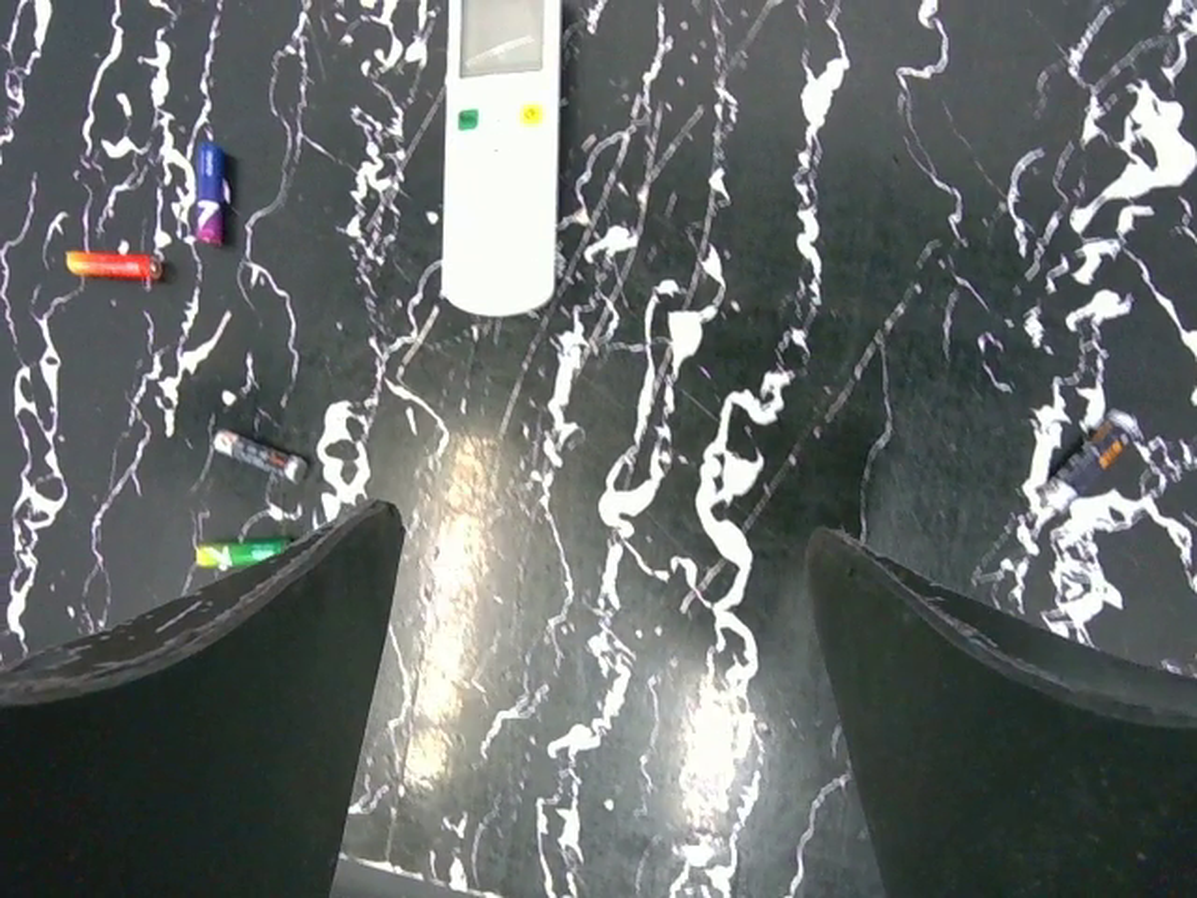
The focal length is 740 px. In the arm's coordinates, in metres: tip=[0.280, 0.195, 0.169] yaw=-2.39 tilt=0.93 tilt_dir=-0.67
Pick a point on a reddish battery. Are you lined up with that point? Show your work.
Reddish battery: pixel (126, 266)
Where the gripper would land, going straight down: (676, 519)
Error right in the picture ~ -0.249 m
Error up in the picture ~ 0.115 m
Picture right, in the arm's axes = (cos(yaw), sin(yaw)) = (cos(-2.39), sin(-2.39)) = (-0.731, -0.683)
Picture up, in the arm's axes = (-sin(yaw), cos(yaw)) = (0.683, -0.731)
Move = error right * picture right + error up * picture up = -0.249 * (-0.731, -0.683) + 0.115 * (0.683, -0.731) = (0.261, 0.086) m
New position = tip + move = (0.280, 0.195) + (0.261, 0.086) = (0.541, 0.281) m
Length of the move = sqrt(0.261**2 + 0.086**2) = 0.275 m
Lined up (within 0.02 m)? 0.275 >= 0.02, so no
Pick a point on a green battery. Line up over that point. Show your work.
Green battery: pixel (221, 556)
Where the gripper would land, going straight down: (676, 519)
Error right in the picture ~ -0.202 m
Error up in the picture ~ -0.017 m
Picture right, in the arm's axes = (cos(yaw), sin(yaw)) = (cos(-2.39), sin(-2.39)) = (-0.731, -0.683)
Picture up, in the arm's axes = (-sin(yaw), cos(yaw)) = (0.683, -0.731)
Move = error right * picture right + error up * picture up = -0.202 * (-0.731, -0.683) + (-0.017) * (0.683, -0.731) = (0.136, 0.150) m
New position = tip + move = (0.280, 0.195) + (0.136, 0.150) = (0.416, 0.345) m
Length of the move = sqrt(0.136**2 + 0.150**2) = 0.202 m
Already lined up (within 0.02 m)? 0.202 >= 0.02, so no
